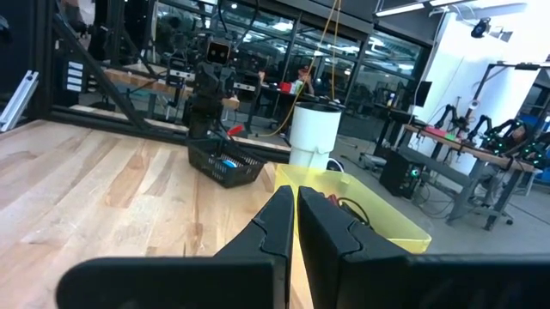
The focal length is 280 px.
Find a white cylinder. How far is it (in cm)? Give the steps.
Pixel: (315, 120)
Edge pixels: (308, 166), (319, 103)
Apparent size = sqrt((319 - 308)^2 + (166 - 103)^2) = 64 px
Physical size ≈ 14.7 cm
Depth = focal length * physical size / apparent size = 280 * 14.7 / 64 = 64.3 cm
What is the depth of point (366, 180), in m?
3.41
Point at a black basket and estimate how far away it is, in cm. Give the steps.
Pixel: (215, 170)
Edge pixels: (187, 142), (255, 179)
Apparent size = sqrt((255 - 187)^2 + (179 - 142)^2) = 77 px
Physical size ≈ 16.9 cm
Depth = focal length * physical size / apparent size = 280 * 16.9 / 77 = 61.5 cm
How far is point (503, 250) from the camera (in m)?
2.58
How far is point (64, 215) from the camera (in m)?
0.36
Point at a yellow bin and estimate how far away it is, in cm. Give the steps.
Pixel: (394, 227)
Edge pixels: (277, 168), (428, 234)
Apparent size = sqrt((428 - 277)^2 + (234 - 168)^2) = 165 px
Physical size ≈ 28.1 cm
Depth = focal length * physical size / apparent size = 280 * 28.1 / 165 = 47.7 cm
